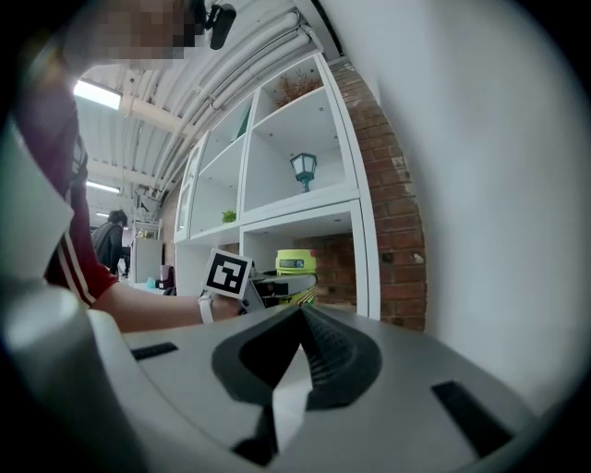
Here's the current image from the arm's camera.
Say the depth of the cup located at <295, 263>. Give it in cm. approx. 25.1 centimeters
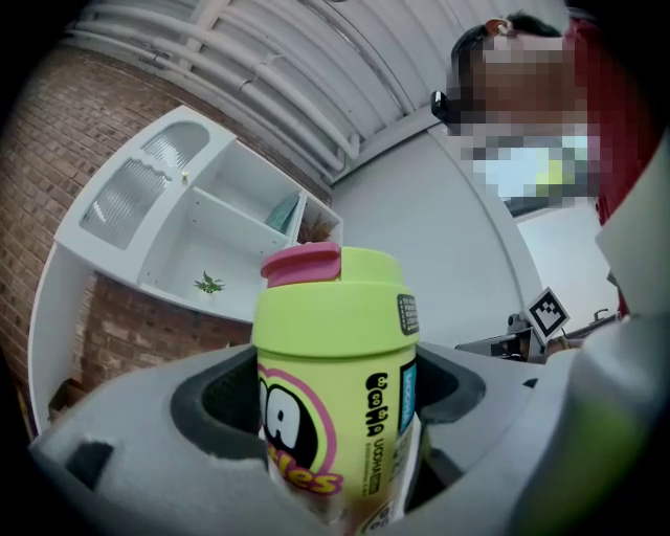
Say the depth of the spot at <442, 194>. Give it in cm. approx. 77.9 centimeters
